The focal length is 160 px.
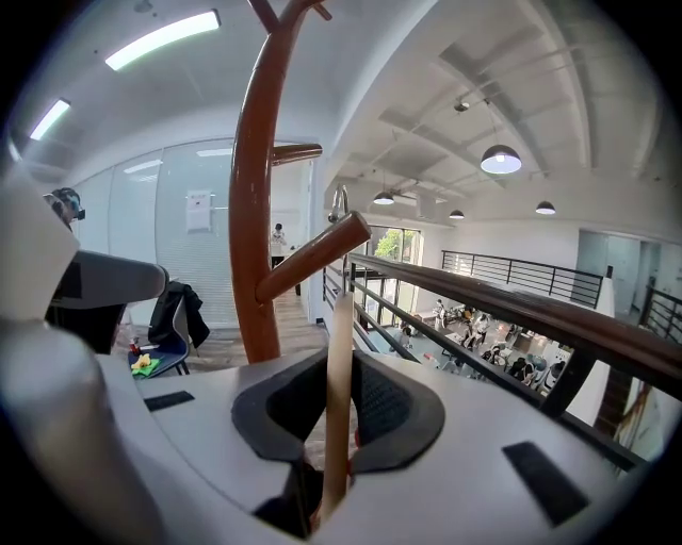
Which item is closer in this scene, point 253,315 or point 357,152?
point 253,315

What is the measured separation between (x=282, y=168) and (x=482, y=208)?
6.296 metres

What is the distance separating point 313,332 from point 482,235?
5.877 metres

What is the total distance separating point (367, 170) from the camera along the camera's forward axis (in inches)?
170.24

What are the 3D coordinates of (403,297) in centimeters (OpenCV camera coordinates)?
(243.3, 110.1, 632.2)

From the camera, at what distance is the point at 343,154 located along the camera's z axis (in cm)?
169.1

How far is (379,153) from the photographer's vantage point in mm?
3385

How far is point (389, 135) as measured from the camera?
2708 mm

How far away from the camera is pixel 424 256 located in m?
6.004

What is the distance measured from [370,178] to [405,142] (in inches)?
77.65

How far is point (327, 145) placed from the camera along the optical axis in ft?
5.741

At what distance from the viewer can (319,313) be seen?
2.111m

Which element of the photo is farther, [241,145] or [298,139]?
[298,139]

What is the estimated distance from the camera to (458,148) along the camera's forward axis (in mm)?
2752

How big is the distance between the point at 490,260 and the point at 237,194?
6.312 metres

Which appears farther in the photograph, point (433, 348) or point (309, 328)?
point (433, 348)

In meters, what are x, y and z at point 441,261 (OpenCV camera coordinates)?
(4.162, -0.402, 6.234)
